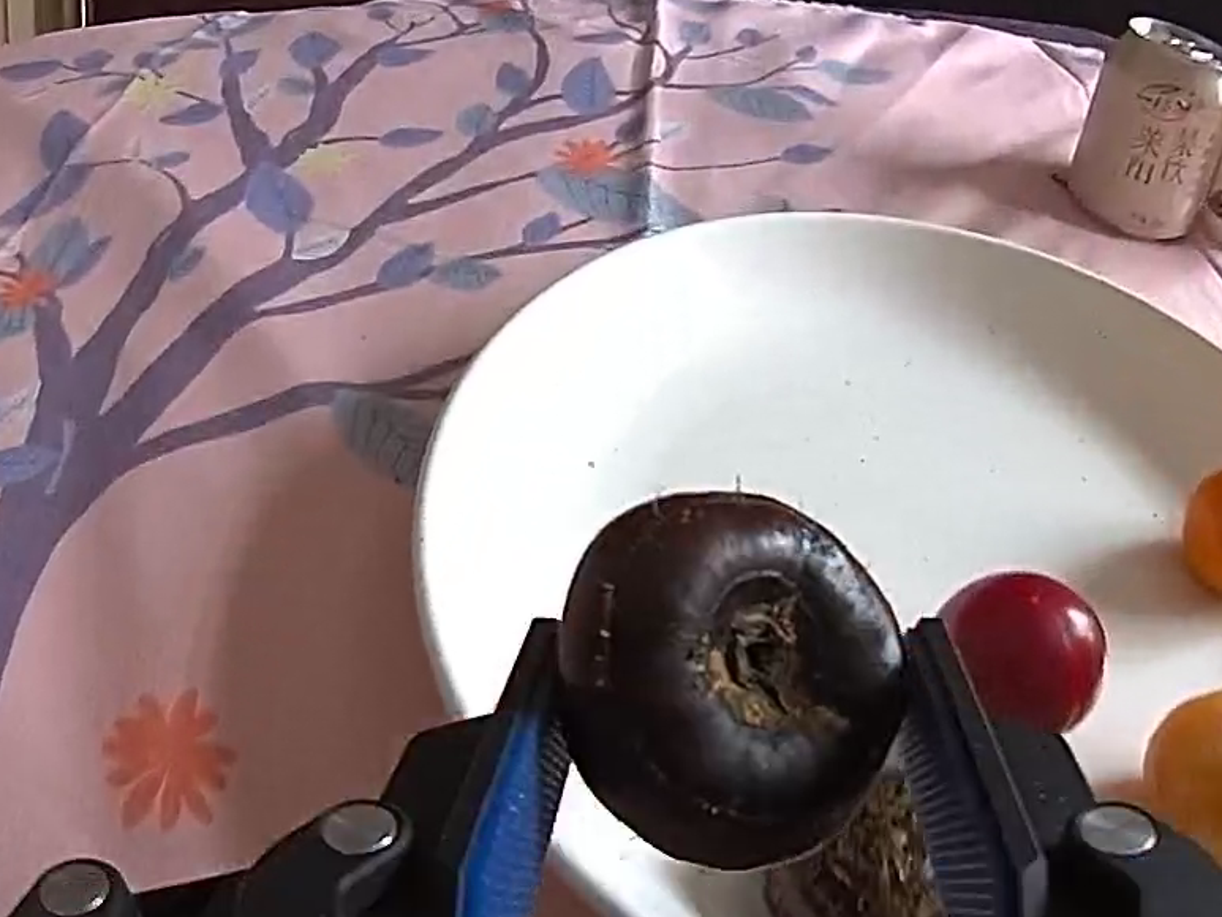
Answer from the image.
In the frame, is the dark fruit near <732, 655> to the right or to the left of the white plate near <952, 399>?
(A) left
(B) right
A

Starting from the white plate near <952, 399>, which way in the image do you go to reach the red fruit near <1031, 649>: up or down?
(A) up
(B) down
B

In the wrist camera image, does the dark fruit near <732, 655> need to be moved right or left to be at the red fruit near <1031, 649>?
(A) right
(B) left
A

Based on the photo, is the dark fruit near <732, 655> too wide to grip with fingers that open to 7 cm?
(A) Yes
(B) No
B

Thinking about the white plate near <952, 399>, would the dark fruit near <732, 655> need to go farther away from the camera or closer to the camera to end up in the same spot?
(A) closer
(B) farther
B

